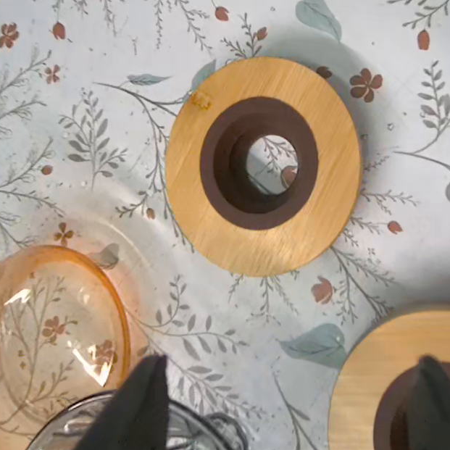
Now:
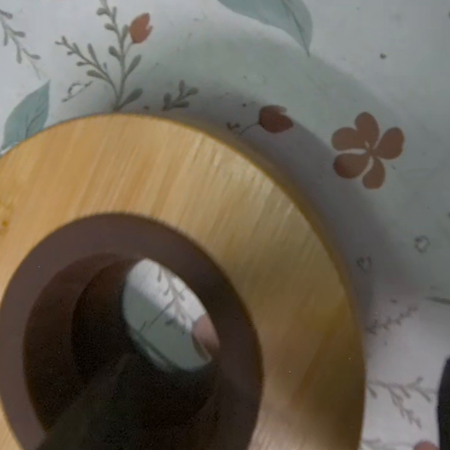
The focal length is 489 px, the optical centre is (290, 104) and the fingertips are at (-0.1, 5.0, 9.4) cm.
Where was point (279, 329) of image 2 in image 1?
[325, 137]
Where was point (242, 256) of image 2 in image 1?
[311, 111]
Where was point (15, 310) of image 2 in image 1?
[210, 141]
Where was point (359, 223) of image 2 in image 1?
[362, 117]
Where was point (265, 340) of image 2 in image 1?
[319, 143]
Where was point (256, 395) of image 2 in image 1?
[315, 170]
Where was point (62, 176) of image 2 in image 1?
[235, 82]
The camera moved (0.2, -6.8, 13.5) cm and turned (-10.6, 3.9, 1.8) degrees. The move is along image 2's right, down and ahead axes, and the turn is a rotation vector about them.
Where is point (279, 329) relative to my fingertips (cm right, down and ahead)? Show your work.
Match in image 1: (325, 137)
Lens distortion: small
Corrected for the turn = (325, 137) rotated by (10.6, -3.9, -1.8) degrees = (291, 46)
Disparity in y = 46 − 329 = -283 px
Pixels from centre = 46 − 104 = -58 px
Depth = (focal length × move down − pixels from centre × move ahead) ÷ disparity = (489 × (-6.8) − (-58) × 13.5) ÷ (-283) = (-3325.2 − (-783)) ÷ (-283) = -2542.2 ÷ (-283) = 9.0 cm
Right of the camera ≈ -0.2 cm
Down from the camera ≈ 3.9 cm
Offset = (right, down, depth) − fingertips = (-0.2, 3.9, 9.0) − (-0.1, 5.0, 9.4) = (-0.1, -1.1, -0.4) cm
Would the fingertips close on that exact spot? maybe
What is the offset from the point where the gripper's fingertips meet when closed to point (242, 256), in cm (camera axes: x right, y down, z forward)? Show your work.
Match in image 1: (311, 111)
Lens distortion: small
Corrected for the turn = (311, 111) rotated by (10.6, -3.9, -1.8) degrees = (276, 20)
Disparity in y = 20 − 256 = -236 px
Pixels from centre = 20 − 104 = -84 px
Depth = (focal length × move down − pixels from centre × move ahead) ÷ disparity = (489 × (-6.8) − (-84) × 13.5) ÷ (-236) = (-3325.2 − (-1134)) ÷ (-236) = -2191.2 ÷ (-236) = 9.3 cm
Right of the camera ≈ -0.9 cm
Down from the camera ≈ 2.7 cm
Offset = (right, down, depth) − fingertips = (-0.9, 2.7, 9.3) − (-0.1, 5.0, 9.4) = (-0.8, -2.3, -0.1) cm
Would the fingertips close on that exact spot? no
